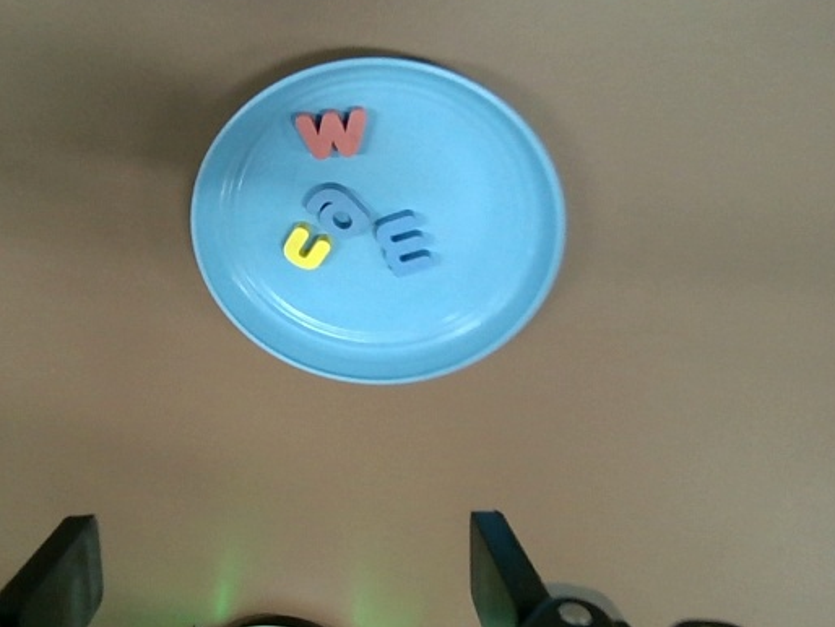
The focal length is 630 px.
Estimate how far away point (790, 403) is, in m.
0.40
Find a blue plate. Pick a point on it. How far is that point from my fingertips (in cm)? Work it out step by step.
Where the fingertips would meet: at (286, 522), depth ~ 16.4 cm
Blue plate: at (442, 221), depth ~ 34.9 cm
Ahead = object depth - fingertip depth = 34.9 - 16.4 = 18.5 cm
Right of the fingertips ~ 7.4 cm
Down from the fingertips ~ -10.0 cm
Straight-line distance = sqrt(ahead**2 + right**2 + down**2) = sqrt(18.5**2 + 7.4**2 + (-10.0)**2) = 22.3 cm
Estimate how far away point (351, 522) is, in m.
0.52
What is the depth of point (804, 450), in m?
0.42
